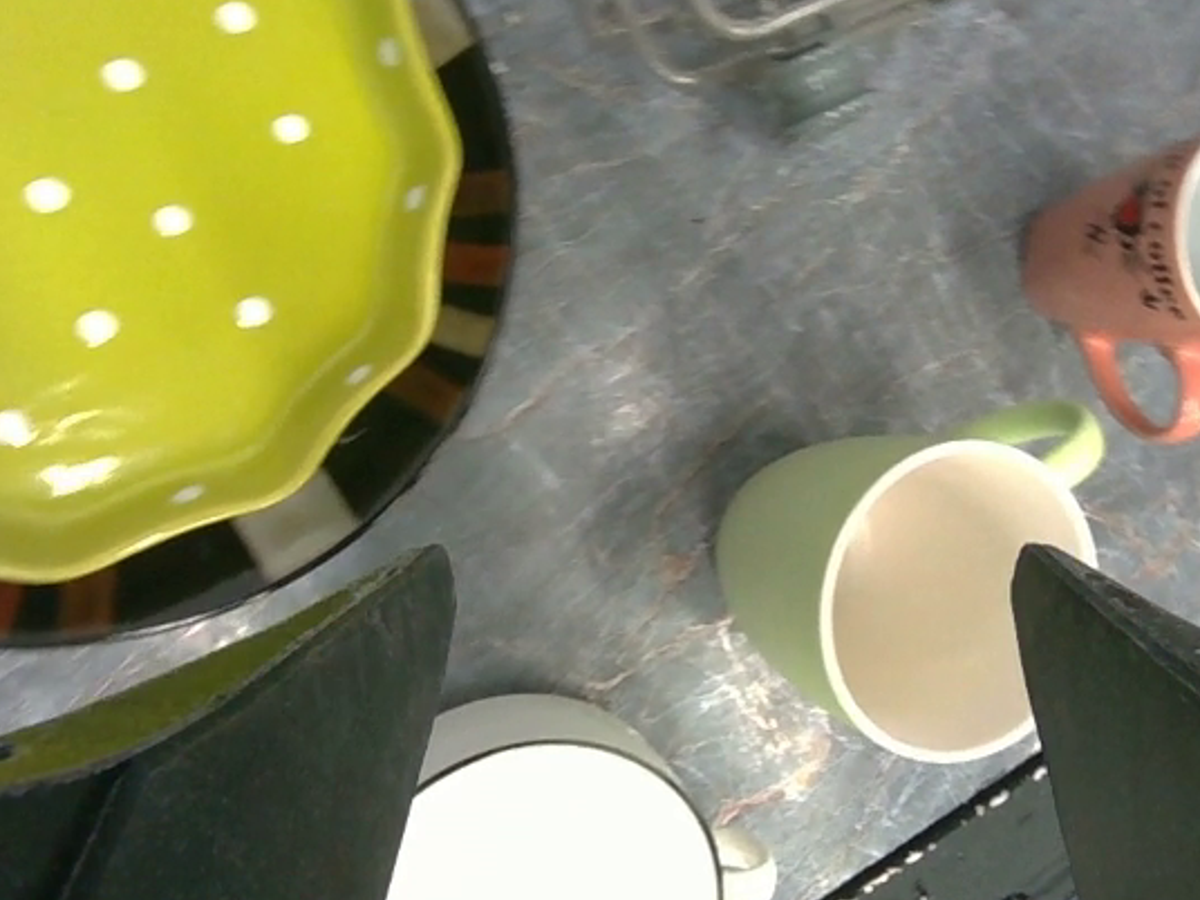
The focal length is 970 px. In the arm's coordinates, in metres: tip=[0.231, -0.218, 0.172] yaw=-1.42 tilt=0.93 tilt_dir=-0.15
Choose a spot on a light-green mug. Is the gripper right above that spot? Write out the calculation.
Light-green mug: pixel (905, 668)
Where the gripper would land: (540, 506)
Gap right in the picture ~ 0.096 m
Gap up in the picture ~ -0.047 m
Picture right, in the arm's axes = (cos(yaw), sin(yaw)) = (cos(-1.42), sin(-1.42)) = (0.150, -0.989)
Picture up, in the arm's axes = (-sin(yaw), cos(yaw)) = (0.989, 0.150)
Move = gap right * picture right + gap up * picture up = 0.096 * (0.150, -0.989) + (-0.047) * (0.989, 0.150) = (-0.032, -0.102) m
Goal = tip + move = (0.231, -0.218) + (-0.032, -0.102) = (0.199, -0.320) m
Length of the move = sqrt((-0.032)**2 + (-0.102)**2) = 0.107 m
Lined up (within 0.02 m)? 0.107 >= 0.02, so no
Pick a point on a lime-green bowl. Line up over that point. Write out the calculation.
Lime-green bowl: pixel (119, 137)
Where the gripper would land: (540, 506)
Gap right in the picture ~ -0.106 m
Gap up in the picture ~ 0.094 m
Picture right, in the arm's axes = (cos(yaw), sin(yaw)) = (cos(-1.42), sin(-1.42)) = (0.150, -0.989)
Picture up, in the arm's axes = (-sin(yaw), cos(yaw)) = (0.989, 0.150)
Move = gap right * picture right + gap up * picture up = -0.106 * (0.150, -0.989) + 0.094 * (0.989, 0.150) = (0.077, 0.119) m
Goal = tip + move = (0.231, -0.218) + (0.077, 0.119) = (0.308, -0.099) m
Length of the move = sqrt(0.077**2 + 0.119**2) = 0.142 m
Lined up before moving (within 0.02 m)? 0.142 >= 0.02, so no
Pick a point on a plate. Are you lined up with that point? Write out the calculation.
Plate: pixel (198, 574)
Where the gripper would land: (540, 506)
Gap right in the picture ~ -0.091 m
Gap up in the picture ~ -0.013 m
Picture right, in the arm's axes = (cos(yaw), sin(yaw)) = (cos(-1.42), sin(-1.42)) = (0.150, -0.989)
Picture up, in the arm's axes = (-sin(yaw), cos(yaw)) = (0.989, 0.150)
Move = gap right * picture right + gap up * picture up = -0.091 * (0.150, -0.989) + (-0.013) * (0.989, 0.150) = (-0.027, 0.088) m
Goal = tip + move = (0.231, -0.218) + (-0.027, 0.088) = (0.204, -0.130) m
Length of the move = sqrt((-0.027)**2 + 0.088**2) = 0.092 m
Lined up (within 0.02 m)? 0.092 >= 0.02, so no
